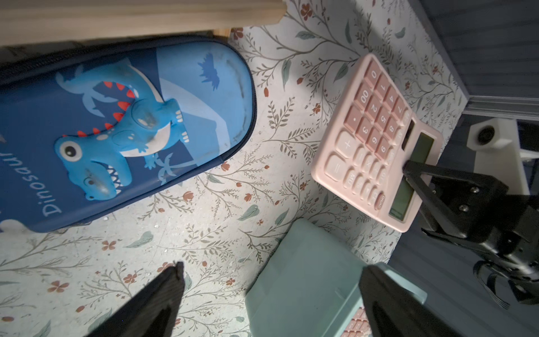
[request] What left-right shift would put the TCP in line with the pink calculator seen at (374, 137)? Measure in centimeters.
[reply] right: 9.3 centimetres
[request] What left-right shift would put the TCP in line with the storage box seen at (303, 279)? Measure in centimeters.
[reply] right: 4.5 centimetres
[request] What left-right shift would put the TCP in line with the blue dinosaur pencil case seen at (117, 131)? Measure in centimeters.
[reply] left: 11.1 centimetres
[request] How far past the fingertips, in the pointing direction, is the blue dinosaur pencil case seen at (117, 131)? Measure in centimeters.
[reply] 7.3 centimetres
[request] Along the tool's pointing axis, how far past the tip is the pink calculator seen at (374, 137)? Measure in centimeters.
[reply] 9.7 centimetres
[request] Along the approach vector, what's the offset from the TCP to the storage box seen at (303, 279)? Measure in centimeters.
[reply] 9.7 centimetres
[request] In the gripper's frame of reference, is the pink calculator seen at (374, 137) up or down from the jaws' axis, and how much? Measure in centimeters.
[reply] up: 3.6 centimetres
